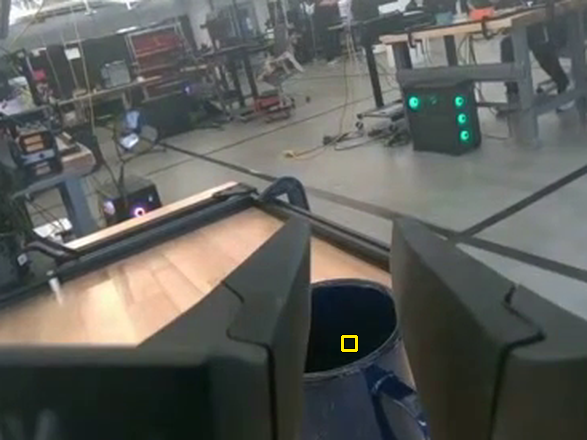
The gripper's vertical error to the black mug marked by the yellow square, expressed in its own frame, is 19 cm down.
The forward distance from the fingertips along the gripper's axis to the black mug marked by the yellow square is 20 cm.
